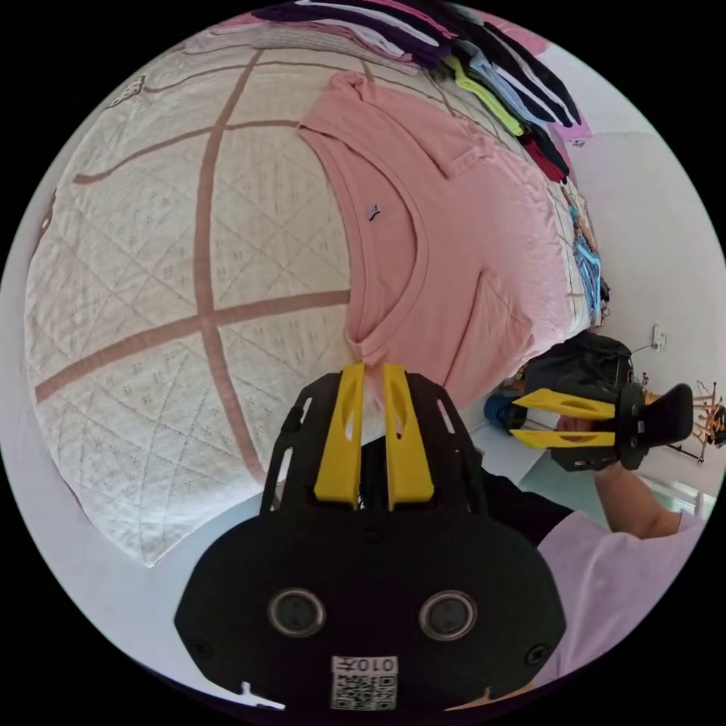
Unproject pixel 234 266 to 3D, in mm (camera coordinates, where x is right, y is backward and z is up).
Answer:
(-106, -142, 85)

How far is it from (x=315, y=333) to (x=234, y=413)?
3.91 inches

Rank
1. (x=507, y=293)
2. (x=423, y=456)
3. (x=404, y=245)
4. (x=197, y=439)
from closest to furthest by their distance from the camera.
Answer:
(x=423, y=456)
(x=197, y=439)
(x=404, y=245)
(x=507, y=293)

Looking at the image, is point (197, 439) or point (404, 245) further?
point (404, 245)

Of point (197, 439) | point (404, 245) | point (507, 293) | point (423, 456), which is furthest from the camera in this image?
point (507, 293)

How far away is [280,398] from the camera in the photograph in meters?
0.176

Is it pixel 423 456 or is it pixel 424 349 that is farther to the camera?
pixel 424 349

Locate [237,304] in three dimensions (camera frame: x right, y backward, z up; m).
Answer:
(-0.103, -0.148, 0.054)

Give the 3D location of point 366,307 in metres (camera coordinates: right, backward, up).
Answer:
(0.001, -0.198, 0.061)

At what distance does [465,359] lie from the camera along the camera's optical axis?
0.262 meters

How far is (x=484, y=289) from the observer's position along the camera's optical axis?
26.5cm

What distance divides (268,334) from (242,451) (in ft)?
0.352

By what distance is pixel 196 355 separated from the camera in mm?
136

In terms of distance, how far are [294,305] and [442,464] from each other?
0.162m

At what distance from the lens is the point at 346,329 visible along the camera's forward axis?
19.5cm

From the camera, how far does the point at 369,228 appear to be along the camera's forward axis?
0.618 feet

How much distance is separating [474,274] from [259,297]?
271mm

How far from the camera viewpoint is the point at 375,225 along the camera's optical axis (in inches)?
7.51

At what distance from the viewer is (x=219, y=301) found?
0.141 meters

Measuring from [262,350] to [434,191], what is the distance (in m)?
0.286

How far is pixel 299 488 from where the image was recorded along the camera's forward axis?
6.2cm

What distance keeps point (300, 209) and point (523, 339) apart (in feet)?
1.252

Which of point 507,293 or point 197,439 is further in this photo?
point 507,293
